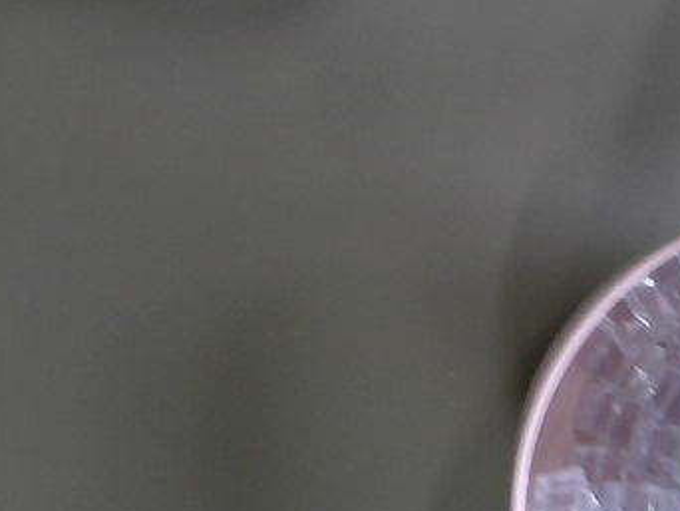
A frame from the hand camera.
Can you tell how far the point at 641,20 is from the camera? I'd estimate 36.9 cm.
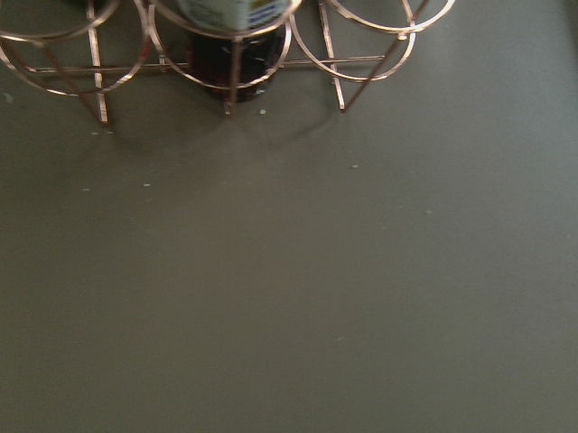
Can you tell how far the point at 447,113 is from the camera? I'd estimate 36.3 cm.
